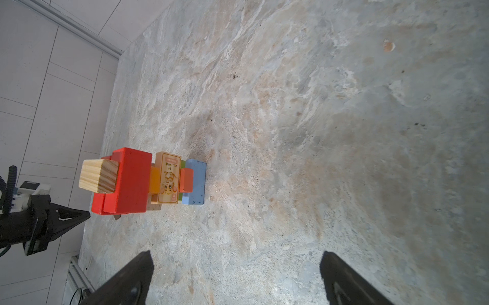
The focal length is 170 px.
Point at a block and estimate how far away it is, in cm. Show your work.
Location: (99, 170)
Edge pixels: (96, 192), (101, 159)
Apparent size = sqrt((101 - 96)^2 + (192 - 159)^2) = 33 px
Real size ≈ 2.9 cm
Depth = focal length * real size / apparent size = 170 * 2.9 / 33 = 14.9 cm
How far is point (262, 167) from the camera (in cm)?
20.7
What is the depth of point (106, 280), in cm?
41.4
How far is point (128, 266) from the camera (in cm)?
8.1
